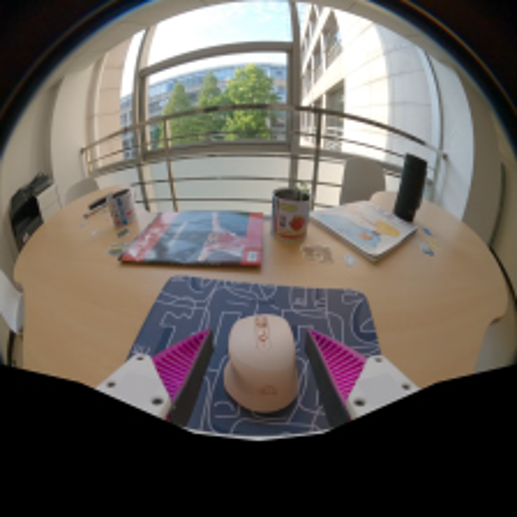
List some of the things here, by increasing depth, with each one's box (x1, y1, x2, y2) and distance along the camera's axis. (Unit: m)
1. beige computer mouse: [224, 314, 298, 413], 0.147 m
2. dark blue mouse pad: [129, 277, 381, 436], 0.259 m
3. tin can: [272, 187, 312, 242], 0.353 m
4. red magazine: [120, 210, 263, 265], 0.396 m
5. white book: [309, 201, 418, 261], 0.413 m
6. tin can: [106, 189, 136, 228], 0.425 m
7. black cylindrical speaker: [395, 155, 427, 222], 0.437 m
8. white chair: [339, 157, 385, 205], 1.122 m

